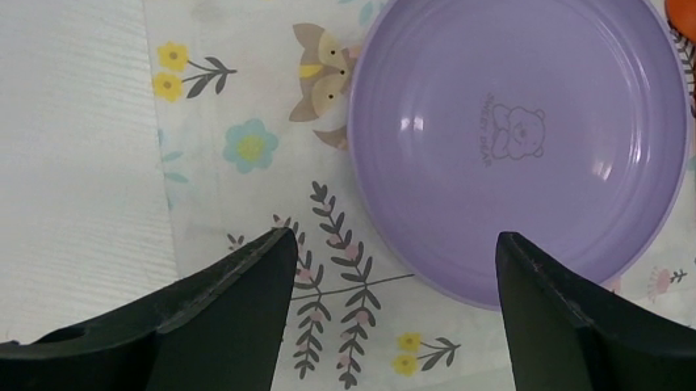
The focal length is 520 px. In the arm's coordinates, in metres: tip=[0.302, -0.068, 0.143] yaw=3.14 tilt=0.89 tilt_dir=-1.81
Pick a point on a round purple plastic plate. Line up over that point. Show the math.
Round purple plastic plate: pixel (516, 116)
Going straight down, the gripper lands at: (336, 207)
Offset right in the picture ≈ 0.101 m
Offset up in the picture ≈ 0.050 m
Picture right, in the arm's axes = (cos(yaw), sin(yaw)) = (cos(3.14), sin(3.14)) = (-1.000, 0.002)
Picture up, in the arm's axes = (-sin(yaw), cos(yaw)) = (-0.002, -1.000)
Move = offset right × picture right + offset up × picture up = 0.101 × (-1.000, 0.002) + 0.050 × (-0.002, -1.000) = (-0.101, -0.050) m
New position = tip + move = (0.302, -0.068) + (-0.101, -0.050) = (0.201, -0.118) m
Distance to move = √((-0.101)² + (-0.050)²) = 0.113 m
Lined up before moving (within 0.02 m)? 0.113 ≥ 0.02, so no
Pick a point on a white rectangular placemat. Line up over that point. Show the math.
White rectangular placemat: pixel (223, 109)
Going straight down, the gripper lands at: (336, 207)
Offset right in the picture ≈ -0.056 m
Offset up in the picture ≈ 0.050 m
Picture right, in the arm's axes = (cos(yaw), sin(yaw)) = (cos(3.14), sin(3.14)) = (-1.000, 0.002)
Picture up, in the arm's axes = (-sin(yaw), cos(yaw)) = (-0.002, -1.000)
Move = offset right × picture right + offset up × picture up = -0.056 × (-1.000, 0.002) + 0.050 × (-0.002, -1.000) = (0.056, -0.050) m
New position = tip + move = (0.302, -0.068) + (0.056, -0.050) = (0.358, -0.118) m
Distance to move = √(0.056² + (-0.050)²) = 0.075 m
Lined up before moving (within 0.02 m)? 0.075 ≥ 0.02, so no
